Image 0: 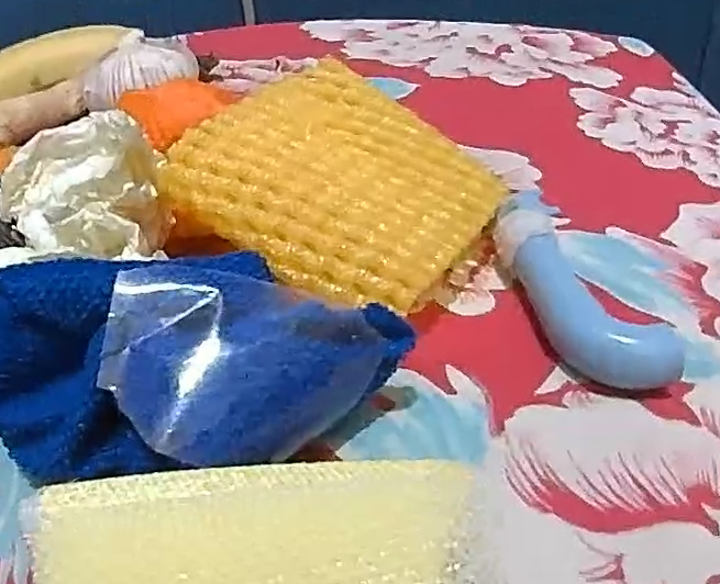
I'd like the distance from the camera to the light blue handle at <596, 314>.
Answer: Approximately 0.168 meters
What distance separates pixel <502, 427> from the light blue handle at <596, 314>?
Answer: Approximately 0.039 meters
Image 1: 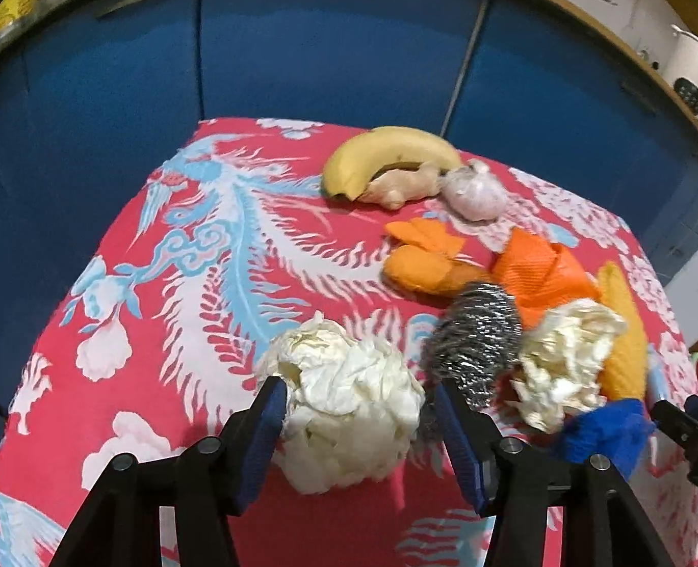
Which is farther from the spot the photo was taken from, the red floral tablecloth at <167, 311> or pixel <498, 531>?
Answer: The red floral tablecloth at <167, 311>
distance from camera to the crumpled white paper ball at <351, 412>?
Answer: Approximately 0.103 meters
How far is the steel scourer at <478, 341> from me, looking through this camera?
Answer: Approximately 0.125 meters
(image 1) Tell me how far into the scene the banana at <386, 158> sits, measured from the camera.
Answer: Approximately 0.243 meters
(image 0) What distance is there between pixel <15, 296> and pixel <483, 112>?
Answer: Approximately 0.223 meters
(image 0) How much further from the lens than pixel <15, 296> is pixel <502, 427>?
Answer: Approximately 0.029 meters
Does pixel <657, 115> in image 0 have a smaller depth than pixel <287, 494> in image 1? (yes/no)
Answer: No
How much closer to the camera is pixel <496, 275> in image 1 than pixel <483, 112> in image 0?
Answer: 0.114 meters
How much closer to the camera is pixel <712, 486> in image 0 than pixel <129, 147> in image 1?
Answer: 0.261 meters
